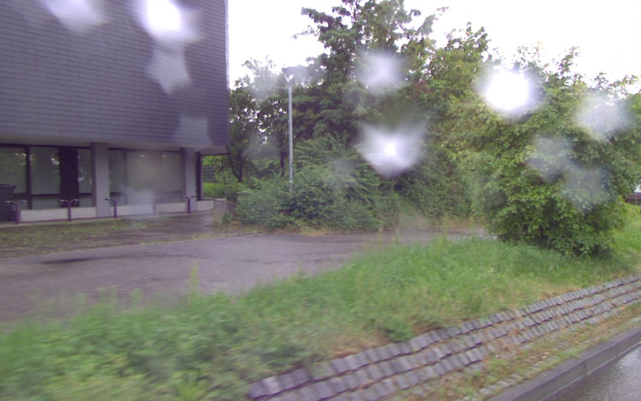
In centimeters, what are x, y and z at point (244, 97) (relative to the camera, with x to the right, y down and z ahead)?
(-387, -498, 2682)

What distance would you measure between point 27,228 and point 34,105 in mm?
3262

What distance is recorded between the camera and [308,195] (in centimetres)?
1315

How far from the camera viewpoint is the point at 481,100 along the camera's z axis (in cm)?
990

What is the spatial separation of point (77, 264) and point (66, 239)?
3.49m

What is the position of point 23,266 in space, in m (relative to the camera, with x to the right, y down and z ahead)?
(-4.05, 0.86, 7.03)

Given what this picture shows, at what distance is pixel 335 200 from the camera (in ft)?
44.8

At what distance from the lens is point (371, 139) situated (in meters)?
15.6

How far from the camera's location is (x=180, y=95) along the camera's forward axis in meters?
17.7

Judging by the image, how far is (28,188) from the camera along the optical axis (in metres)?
17.5

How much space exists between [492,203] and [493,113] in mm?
1678

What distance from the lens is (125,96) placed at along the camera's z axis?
16.0m

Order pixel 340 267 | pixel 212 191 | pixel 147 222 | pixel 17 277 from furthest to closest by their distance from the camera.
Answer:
pixel 212 191 > pixel 147 222 > pixel 17 277 > pixel 340 267

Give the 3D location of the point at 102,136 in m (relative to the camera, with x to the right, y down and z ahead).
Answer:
(-6.58, -1.84, 15.75)

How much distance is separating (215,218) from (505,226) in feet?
25.8

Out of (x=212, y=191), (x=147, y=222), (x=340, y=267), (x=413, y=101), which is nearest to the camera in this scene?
(x=340, y=267)

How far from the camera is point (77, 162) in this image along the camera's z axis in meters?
19.1

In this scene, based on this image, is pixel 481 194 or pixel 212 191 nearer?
pixel 481 194

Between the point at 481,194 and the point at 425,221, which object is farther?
the point at 425,221

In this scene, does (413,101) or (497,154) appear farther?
(413,101)

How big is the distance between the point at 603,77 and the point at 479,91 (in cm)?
199

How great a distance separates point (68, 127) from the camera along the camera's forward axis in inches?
571

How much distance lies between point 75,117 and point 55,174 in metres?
4.92
